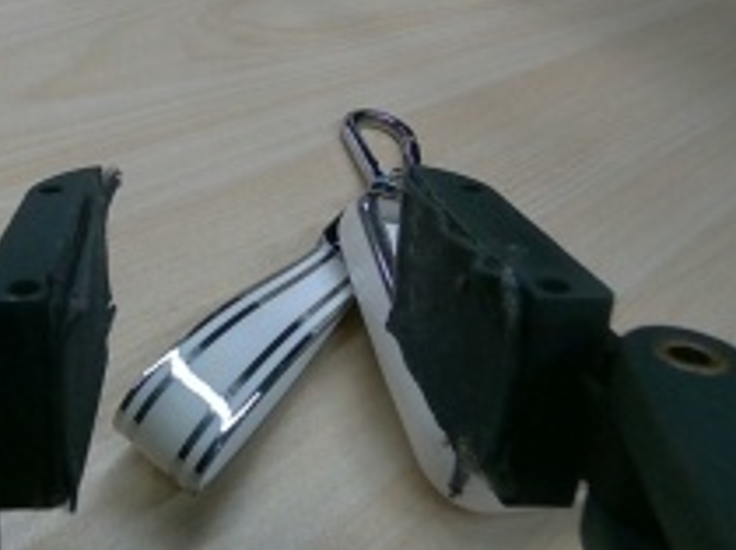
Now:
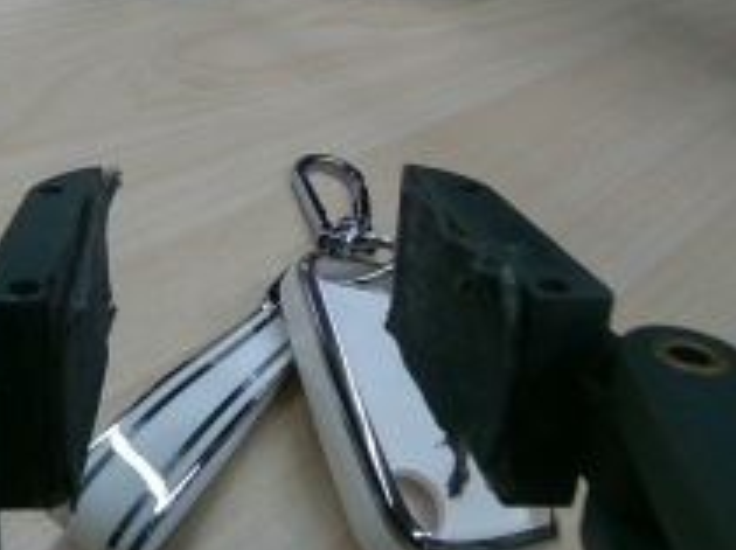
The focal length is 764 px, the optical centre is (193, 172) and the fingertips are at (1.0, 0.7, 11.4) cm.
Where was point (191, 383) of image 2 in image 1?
[247, 315]
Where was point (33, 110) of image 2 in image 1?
[82, 59]
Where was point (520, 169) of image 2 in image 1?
[568, 134]
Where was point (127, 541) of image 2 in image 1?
[196, 455]
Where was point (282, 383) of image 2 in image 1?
[341, 318]
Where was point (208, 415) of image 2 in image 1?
[267, 345]
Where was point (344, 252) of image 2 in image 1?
[399, 200]
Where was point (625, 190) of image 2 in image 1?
[675, 158]
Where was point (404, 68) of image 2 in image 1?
[450, 34]
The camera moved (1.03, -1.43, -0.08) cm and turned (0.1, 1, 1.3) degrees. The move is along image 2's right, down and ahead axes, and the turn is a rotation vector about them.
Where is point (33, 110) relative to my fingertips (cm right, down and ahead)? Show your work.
Match in image 1: (82, 59)
Lens distortion: small
Without the rotation = (82, 59) rotated by (-0.1, -1, -1.3) degrees = (66, 63)
Parallax in y = 63 - 110 = -47 px
Pixels from centre = 63 - 172 = -109 px
Depth = (focal length * move down - pixels from centre * move ahead) / parallax = (764 * (-1.43) - (-109) * (-0.08)) / (-47) = (-1092.52 - 8.72) / (-47) = -1101.24 / (-47) = 23.4 cm
Right of the camera = (x - centre x) * depth / focal length = (33 - 193) * 23.4 / 764 = -4.9 cm
Down from the camera = (y - centre y) * depth / focal length = (110 - 172) * 23.4 / 764 = -1.9 cm
Offset = (right, down, depth) - fingertips = (-4.9, -1.9, 23.4) - (1.0, 0.7, 11.4) = (-5.9, -2.6, 12.0) cm
If I closed now, would that point be between the fingertips? no
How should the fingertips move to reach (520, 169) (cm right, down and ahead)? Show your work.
Match in image 1: (568, 134)
Lens distortion: small
Without the rotation = (568, 134) rotated by (-0.1, -1, -1.3) degrees = (551, 127)
Parallax in y = 127 - 169 = -42 px
Pixels from centre = 127 - 172 = -45 px
Depth = (focal length * move down - pixels from centre * move ahead) / parallax = (764 * (-1.43) - (-45) * (-0.08)) / (-42) = (-1092.52 - 3.6) / (-42) = -1096.12 / (-42) = 26.1 cm
Right of the camera = (x - centre x) * depth / focal length = (520 - 193) * 26.1 / 764 = 11.2 cm
Down from the camera = (y - centre y) * depth / focal length = (169 - 172) * 26.1 / 764 = -0.1 cm
Offset = (right, down, depth) - fingertips = (11.2, -0.1, 26.1) - (1.0, 0.7, 11.4) = (10.2, -0.8, 14.7) cm
If I closed now, would that point be between the fingertips? no
